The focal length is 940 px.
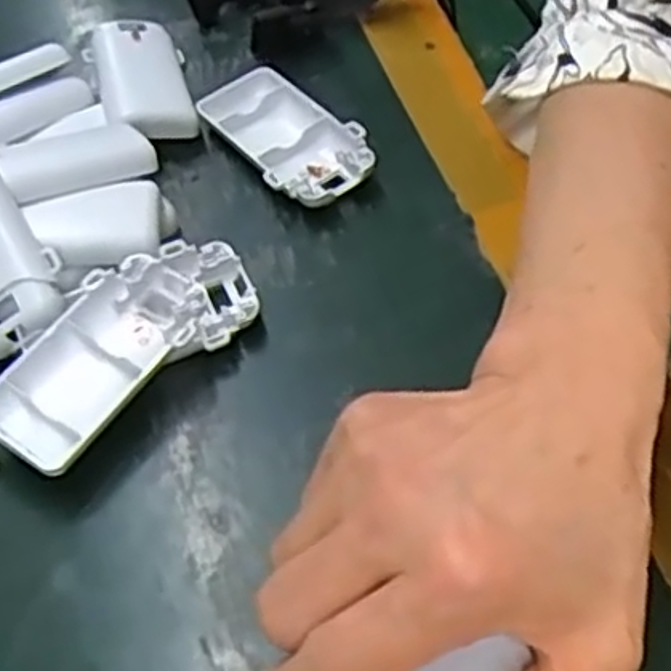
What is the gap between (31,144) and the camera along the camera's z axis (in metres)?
0.422

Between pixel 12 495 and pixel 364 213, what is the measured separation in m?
0.194

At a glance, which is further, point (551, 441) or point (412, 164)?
point (412, 164)

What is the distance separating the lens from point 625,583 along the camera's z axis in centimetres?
23.8

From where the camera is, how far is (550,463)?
242 millimetres

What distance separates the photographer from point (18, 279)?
364mm

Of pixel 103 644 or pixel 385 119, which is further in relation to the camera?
pixel 385 119

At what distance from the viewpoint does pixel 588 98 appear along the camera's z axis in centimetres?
32.7

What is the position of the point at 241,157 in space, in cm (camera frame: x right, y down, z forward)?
(-4.6, -8.7, 45.5)

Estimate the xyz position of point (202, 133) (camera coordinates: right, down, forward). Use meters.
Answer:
(-0.066, -0.101, 0.466)

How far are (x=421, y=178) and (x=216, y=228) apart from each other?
98 millimetres

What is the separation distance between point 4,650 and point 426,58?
354 mm

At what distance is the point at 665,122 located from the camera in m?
0.313

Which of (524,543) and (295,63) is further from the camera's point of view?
(295,63)

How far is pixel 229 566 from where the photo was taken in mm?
327

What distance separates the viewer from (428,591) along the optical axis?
0.725 ft

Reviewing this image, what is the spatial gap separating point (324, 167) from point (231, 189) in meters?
0.045

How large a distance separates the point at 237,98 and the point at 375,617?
310 millimetres

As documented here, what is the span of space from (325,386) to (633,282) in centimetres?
13.6

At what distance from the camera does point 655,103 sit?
315 mm

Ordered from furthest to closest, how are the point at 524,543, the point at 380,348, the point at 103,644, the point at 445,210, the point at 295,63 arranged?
the point at 295,63
the point at 445,210
the point at 380,348
the point at 103,644
the point at 524,543

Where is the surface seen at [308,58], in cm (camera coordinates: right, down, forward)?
(-1.5, -15.0, 50.6)

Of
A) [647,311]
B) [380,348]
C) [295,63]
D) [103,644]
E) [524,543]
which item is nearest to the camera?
[524,543]
